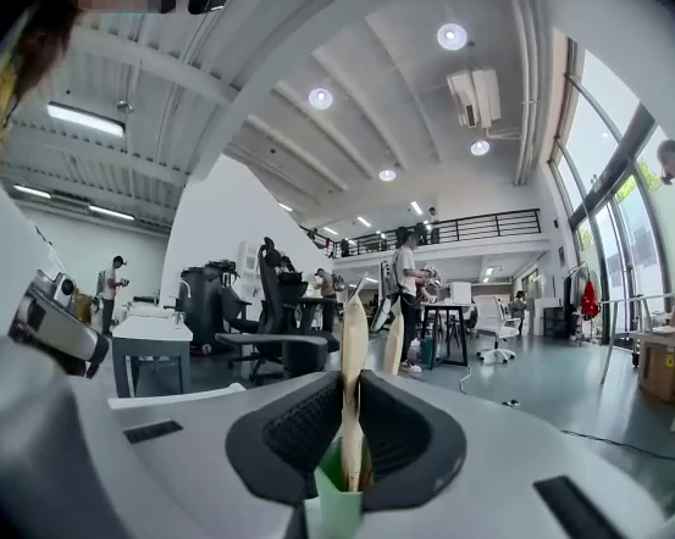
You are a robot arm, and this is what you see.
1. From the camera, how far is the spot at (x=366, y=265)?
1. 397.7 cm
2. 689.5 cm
2
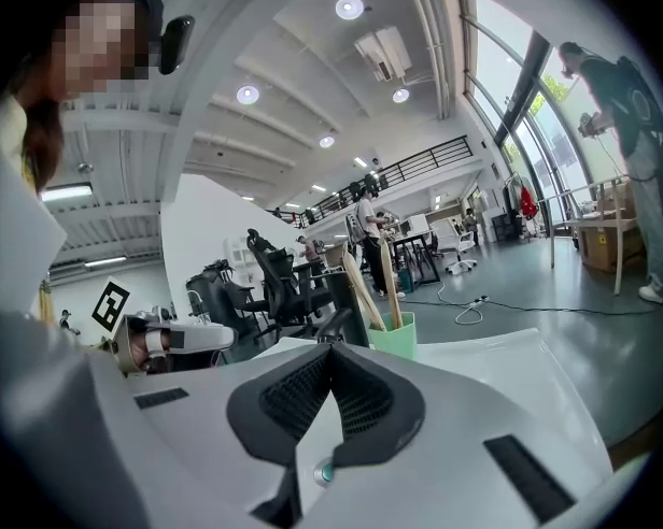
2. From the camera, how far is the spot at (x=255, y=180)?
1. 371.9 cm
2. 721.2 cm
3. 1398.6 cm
2
